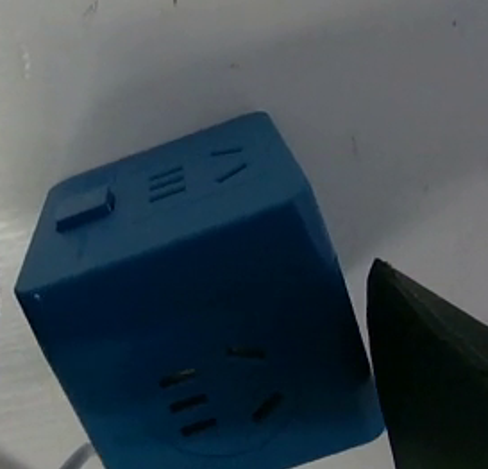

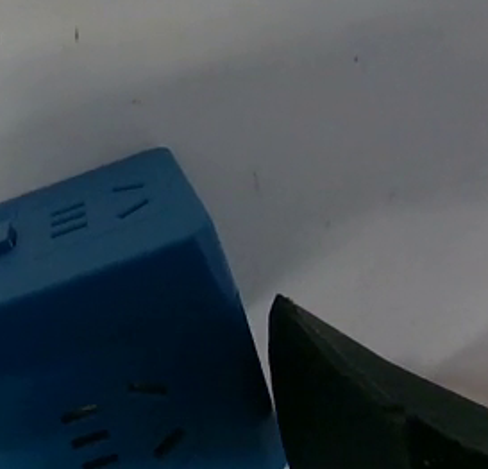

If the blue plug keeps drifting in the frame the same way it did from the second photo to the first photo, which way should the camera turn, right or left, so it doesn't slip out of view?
right

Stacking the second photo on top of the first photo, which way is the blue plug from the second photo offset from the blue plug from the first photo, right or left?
left

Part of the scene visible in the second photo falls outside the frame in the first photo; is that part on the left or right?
right

